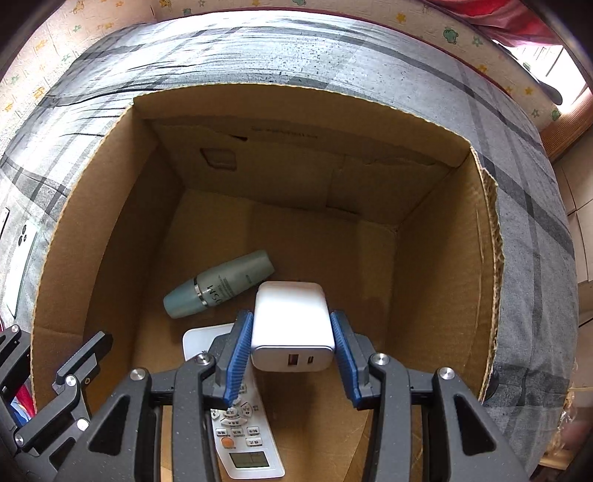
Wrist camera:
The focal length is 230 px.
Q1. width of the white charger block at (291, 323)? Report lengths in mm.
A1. I'd say 38 mm.

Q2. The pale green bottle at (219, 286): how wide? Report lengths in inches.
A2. 1.0 in, roughly.

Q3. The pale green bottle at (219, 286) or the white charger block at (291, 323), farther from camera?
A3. The pale green bottle.

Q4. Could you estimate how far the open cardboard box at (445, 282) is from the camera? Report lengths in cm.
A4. 10.3 cm, roughly.

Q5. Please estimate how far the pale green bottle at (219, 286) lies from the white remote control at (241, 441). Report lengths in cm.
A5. Best guess: 11.8 cm.

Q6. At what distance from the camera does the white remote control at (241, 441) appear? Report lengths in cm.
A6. It's 12.2 cm away.

